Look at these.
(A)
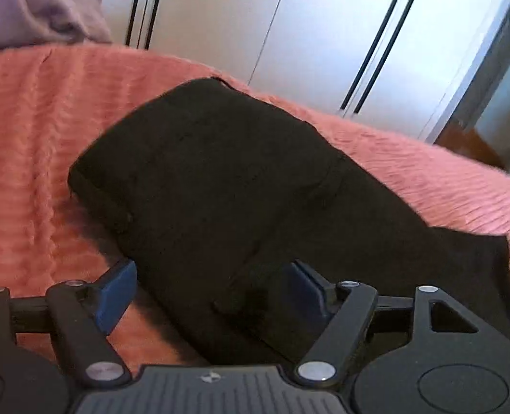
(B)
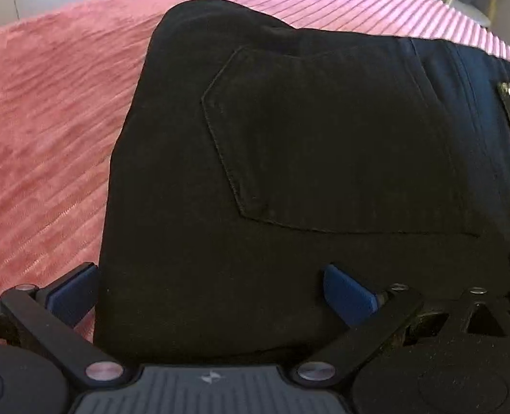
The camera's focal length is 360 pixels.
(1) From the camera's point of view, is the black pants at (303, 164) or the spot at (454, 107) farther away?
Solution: spot at (454, 107)
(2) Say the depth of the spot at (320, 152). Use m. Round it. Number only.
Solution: 0.2
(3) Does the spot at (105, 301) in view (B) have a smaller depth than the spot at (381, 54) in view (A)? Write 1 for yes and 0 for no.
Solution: 1
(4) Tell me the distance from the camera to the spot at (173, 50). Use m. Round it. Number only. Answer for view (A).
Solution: 1.2
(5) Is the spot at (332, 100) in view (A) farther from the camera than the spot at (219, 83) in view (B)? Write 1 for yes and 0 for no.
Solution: 1
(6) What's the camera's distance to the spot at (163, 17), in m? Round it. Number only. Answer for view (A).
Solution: 1.1
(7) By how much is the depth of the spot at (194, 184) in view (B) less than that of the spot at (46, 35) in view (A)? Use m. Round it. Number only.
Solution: 0.2
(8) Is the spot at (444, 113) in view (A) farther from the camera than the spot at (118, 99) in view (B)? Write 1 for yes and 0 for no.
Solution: 1
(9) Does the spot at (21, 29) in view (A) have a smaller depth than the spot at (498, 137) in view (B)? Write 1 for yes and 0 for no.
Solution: 0
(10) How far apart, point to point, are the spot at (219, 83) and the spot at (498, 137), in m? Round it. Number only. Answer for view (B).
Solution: 0.2
